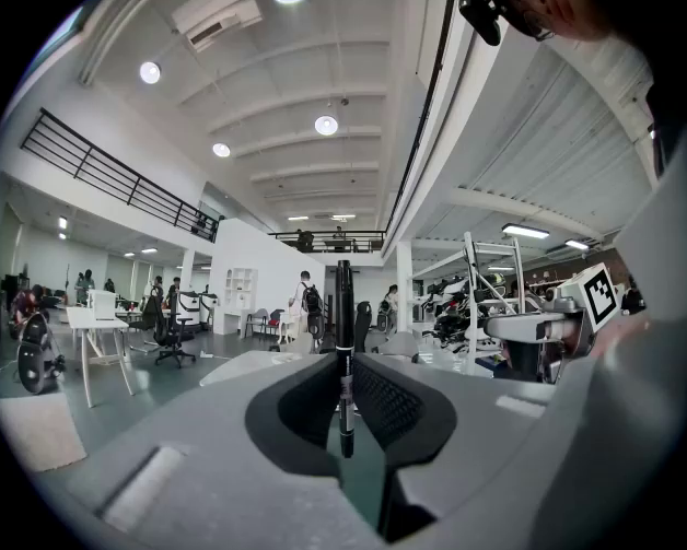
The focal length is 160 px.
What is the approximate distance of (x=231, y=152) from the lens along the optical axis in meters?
4.820

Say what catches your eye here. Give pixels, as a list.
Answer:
- black marker (342, 315)

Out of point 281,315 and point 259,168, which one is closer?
point 281,315

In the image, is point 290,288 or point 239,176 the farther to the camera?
point 239,176

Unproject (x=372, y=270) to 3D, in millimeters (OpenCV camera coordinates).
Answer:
(1160, -177, 6512)

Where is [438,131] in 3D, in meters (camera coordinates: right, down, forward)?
(0.957, -1.452, 1.201)

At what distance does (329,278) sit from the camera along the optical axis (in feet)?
22.245

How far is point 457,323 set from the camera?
5.040 ft

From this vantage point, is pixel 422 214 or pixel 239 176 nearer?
pixel 422 214

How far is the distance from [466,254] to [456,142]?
994mm

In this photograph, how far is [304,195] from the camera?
25.176 ft

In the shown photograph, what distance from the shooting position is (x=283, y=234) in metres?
6.767

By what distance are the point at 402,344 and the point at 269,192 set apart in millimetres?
8694

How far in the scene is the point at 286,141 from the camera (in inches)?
183.25

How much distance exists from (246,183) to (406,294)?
788.4cm

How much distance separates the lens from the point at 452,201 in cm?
185.6

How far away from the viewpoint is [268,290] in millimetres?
4461

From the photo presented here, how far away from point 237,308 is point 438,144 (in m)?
5.280
